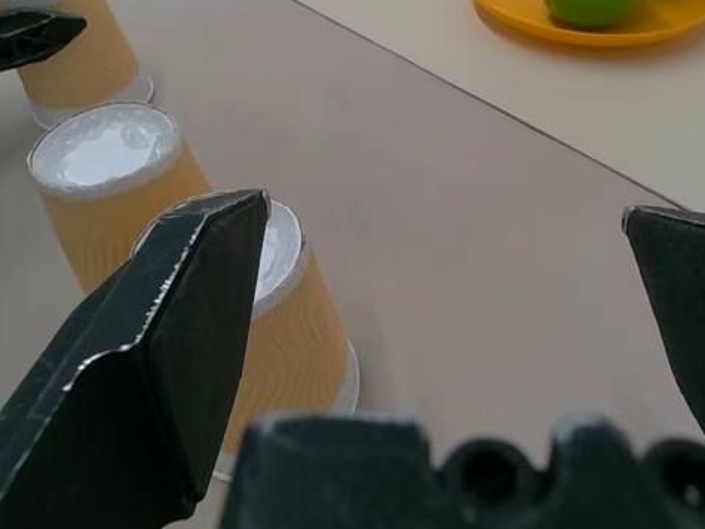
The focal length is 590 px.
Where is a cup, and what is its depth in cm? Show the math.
Location: (112, 167)
Opposite edges: (52, 221), (185, 146)
Size in pixels = sqrt((185 - 52)**2 + (221 - 146)**2) = 153 px
Real size ~ 5.2 cm
Distance = focal length * real size / size in pixels = 590 * 5.2 / 153 = 20.1 cm
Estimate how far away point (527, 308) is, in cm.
26.2
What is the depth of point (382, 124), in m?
0.38
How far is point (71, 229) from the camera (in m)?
0.20
